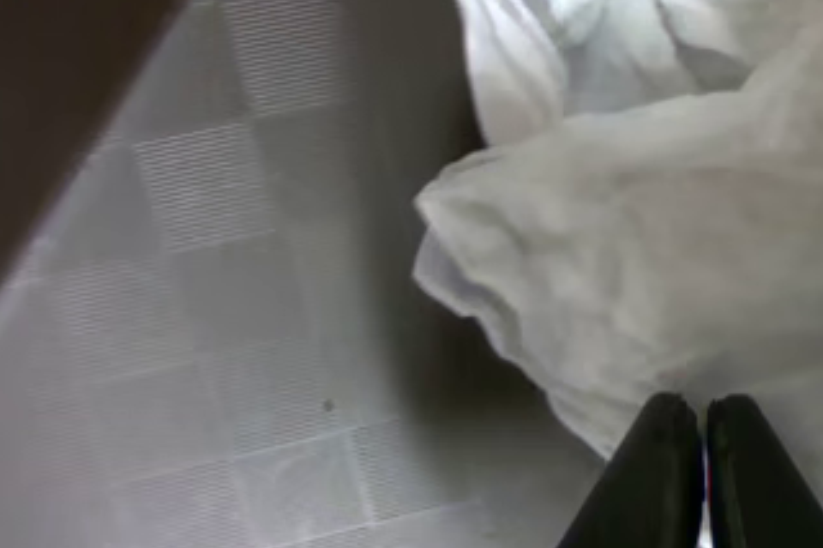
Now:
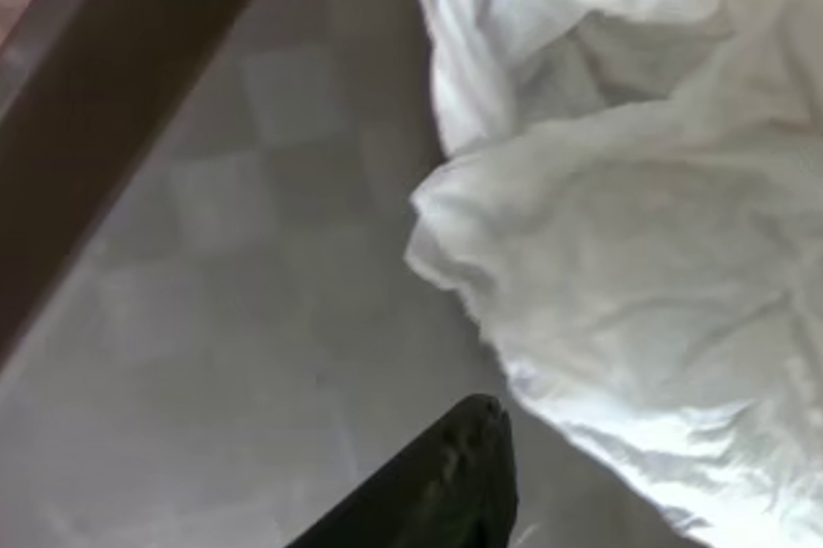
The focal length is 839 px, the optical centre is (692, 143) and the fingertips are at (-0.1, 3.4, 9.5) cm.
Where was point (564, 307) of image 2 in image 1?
[606, 350]
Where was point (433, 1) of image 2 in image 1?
out of view
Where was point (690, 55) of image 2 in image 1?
[792, 16]
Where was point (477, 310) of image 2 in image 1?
[501, 344]
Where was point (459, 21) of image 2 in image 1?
out of view
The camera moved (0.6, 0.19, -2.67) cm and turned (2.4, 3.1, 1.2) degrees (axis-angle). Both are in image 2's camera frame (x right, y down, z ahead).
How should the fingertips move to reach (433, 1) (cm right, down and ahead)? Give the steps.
Same point in image 1: out of view, so can't triangulate
Depth by eye ≈ 10.3 cm
Right of the camera = (x - centre x) × depth / focal length = (433 - 692) × 10.3 / 839 = -3.2 cm
Down from the camera = (y - centre y) × depth / focal length = (1 - 143) × 10.3 / 839 = -1.7 cm
From the fingertips = (right, down, depth) - fingertips = (-3.2, -1.7, 10.3) - (-0.1, 3.4, 9.5) = (-3.1, -5.1, 0.8) cm
Would the fingertips close on that exact spot? no
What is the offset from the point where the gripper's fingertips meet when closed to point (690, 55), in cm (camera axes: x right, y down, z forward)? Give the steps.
Same point in image 1: (792, 16)
Lens distortion: small
With the camera's turn undone = (792, 16) rotated by (-2.4, -3.1, -1.2) degrees = (744, 51)
Disparity in x = 744 - 690 = 54 px
Pixels from centre = 744 - 692 = 52 px
Depth = (focal length × move right - pixels from centre × move ahead) / disparity = (839 × 0.6 - 52 × (-2.67)) / 54 = (503.4 - (-138.84)) / 54 = 642.24 / 54 = 11.9 cm
Right of the camera = (x - centre x) × depth / focal length = (690 - 692) × 11.9 / 839 = 0.0 cm
Down from the camera = (y - centre y) × depth / focal length = (55 - 143) × 11.9 / 839 = -1.2 cm
From the fingertips = (right, down, depth) - fingertips = (0.0, -1.2, 11.9) - (-0.1, 3.4, 9.5) = (0.1, -4.6, 2.4) cm
Would the fingertips close on that exact spot? no
